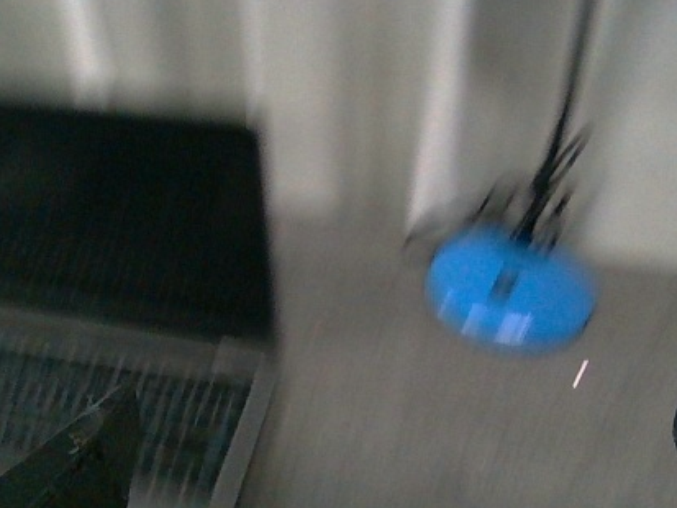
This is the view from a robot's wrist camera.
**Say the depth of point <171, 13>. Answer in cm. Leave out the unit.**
58.1

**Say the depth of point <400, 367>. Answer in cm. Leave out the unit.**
47.8

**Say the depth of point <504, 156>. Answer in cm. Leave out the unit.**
60.1

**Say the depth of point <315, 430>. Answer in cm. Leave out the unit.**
43.0

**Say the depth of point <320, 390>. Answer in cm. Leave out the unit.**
45.7

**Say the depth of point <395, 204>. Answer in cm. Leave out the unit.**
65.0

